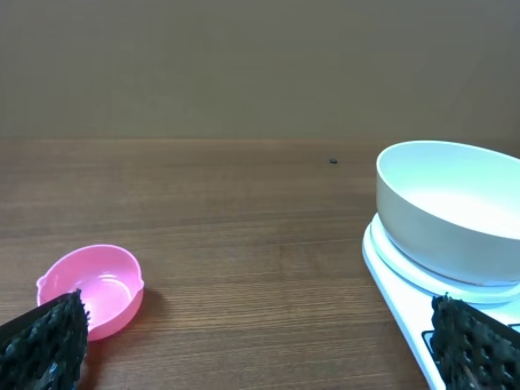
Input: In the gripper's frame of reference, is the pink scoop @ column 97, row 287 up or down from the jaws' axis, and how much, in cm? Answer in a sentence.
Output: The up/down offset of the pink scoop @ column 97, row 287 from the tool axis, in the gripper's frame, is 14.5 centimeters down.
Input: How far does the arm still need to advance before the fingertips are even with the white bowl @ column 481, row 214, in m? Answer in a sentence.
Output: The approach-axis offset between the TCP and the white bowl @ column 481, row 214 is 0.253 meters.
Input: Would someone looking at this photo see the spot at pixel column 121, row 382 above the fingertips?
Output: No.
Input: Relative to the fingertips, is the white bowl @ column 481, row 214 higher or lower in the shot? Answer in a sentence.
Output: The white bowl @ column 481, row 214 is higher in the shot.
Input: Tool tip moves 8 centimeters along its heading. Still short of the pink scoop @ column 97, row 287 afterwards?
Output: yes
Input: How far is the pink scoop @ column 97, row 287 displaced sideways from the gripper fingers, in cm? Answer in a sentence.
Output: Compared with the fingertips, the pink scoop @ column 97, row 287 sits off to the side by 14.4 centimeters to the left.
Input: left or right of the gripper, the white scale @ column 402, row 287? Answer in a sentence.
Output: The white scale @ column 402, row 287 lies to the gripper's right.
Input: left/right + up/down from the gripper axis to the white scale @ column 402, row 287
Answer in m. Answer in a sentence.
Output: Aligning the claw with the white scale @ column 402, row 287 in the gripper's own frame takes 0.115 meters to the right and 0.143 meters down.
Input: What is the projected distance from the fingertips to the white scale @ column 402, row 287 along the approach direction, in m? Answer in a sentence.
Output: The gripper's remaining advance to be level with the white scale @ column 402, row 287 is 0.172 meters.
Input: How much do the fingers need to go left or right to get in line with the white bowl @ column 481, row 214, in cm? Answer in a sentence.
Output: The lateral move that lines the hand up with the white bowl @ column 481, row 214 is 21.8 centimeters to the right.
